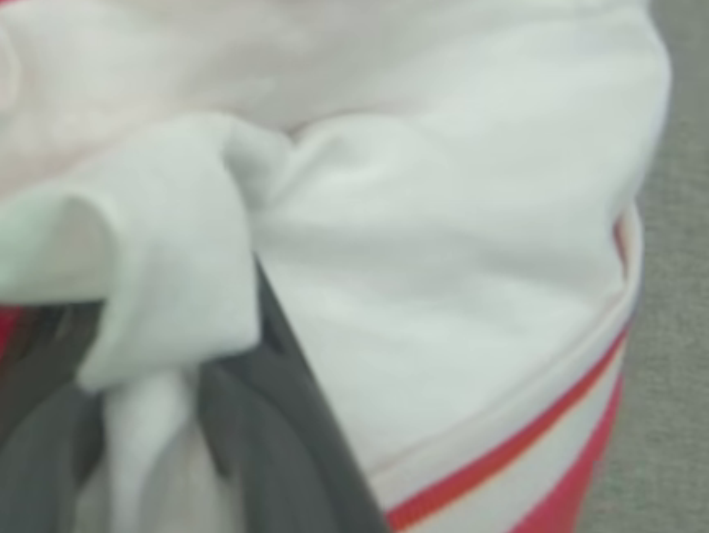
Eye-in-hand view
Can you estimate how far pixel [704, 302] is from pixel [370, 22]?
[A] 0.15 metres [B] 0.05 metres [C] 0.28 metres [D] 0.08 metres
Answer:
[A]
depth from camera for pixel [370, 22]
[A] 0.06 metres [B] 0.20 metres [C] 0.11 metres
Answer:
[C]
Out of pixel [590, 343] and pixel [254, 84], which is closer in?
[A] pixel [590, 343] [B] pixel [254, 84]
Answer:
[B]
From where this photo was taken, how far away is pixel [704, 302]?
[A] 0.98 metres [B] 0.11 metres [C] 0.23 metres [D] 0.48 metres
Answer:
[C]
